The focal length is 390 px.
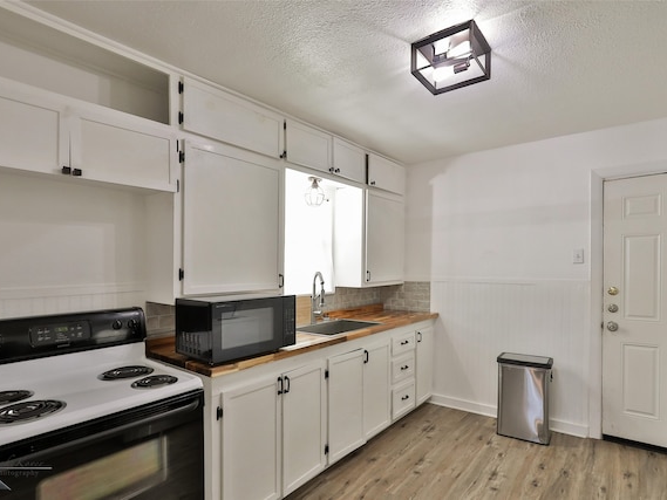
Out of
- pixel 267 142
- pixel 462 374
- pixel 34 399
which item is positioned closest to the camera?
pixel 34 399

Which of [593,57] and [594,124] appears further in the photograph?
[594,124]

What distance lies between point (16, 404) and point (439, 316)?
10.7 feet

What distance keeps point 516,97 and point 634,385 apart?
234cm

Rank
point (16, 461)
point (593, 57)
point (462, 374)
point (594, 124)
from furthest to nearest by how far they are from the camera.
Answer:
point (462, 374), point (594, 124), point (593, 57), point (16, 461)

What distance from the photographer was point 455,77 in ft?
6.97

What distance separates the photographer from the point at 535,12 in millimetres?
1603

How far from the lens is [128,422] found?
145cm

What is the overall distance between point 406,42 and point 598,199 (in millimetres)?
2225

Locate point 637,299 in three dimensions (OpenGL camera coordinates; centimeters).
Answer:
(229, -37, -297)

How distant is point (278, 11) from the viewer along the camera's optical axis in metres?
1.60

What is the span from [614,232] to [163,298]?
10.7ft

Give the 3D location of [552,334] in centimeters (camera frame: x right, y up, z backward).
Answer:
(181, -70, -324)

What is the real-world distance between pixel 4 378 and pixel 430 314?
10.2 ft

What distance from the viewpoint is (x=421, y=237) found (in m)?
3.96

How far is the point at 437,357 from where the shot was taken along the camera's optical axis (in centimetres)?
382

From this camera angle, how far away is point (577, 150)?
3160mm

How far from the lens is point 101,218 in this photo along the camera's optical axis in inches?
79.8

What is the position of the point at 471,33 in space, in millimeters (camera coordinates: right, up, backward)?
(579, 908, -1638)

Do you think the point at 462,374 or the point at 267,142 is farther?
the point at 462,374

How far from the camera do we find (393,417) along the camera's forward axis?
315 cm

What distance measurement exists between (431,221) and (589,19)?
2347 mm

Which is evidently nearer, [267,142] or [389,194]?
[267,142]
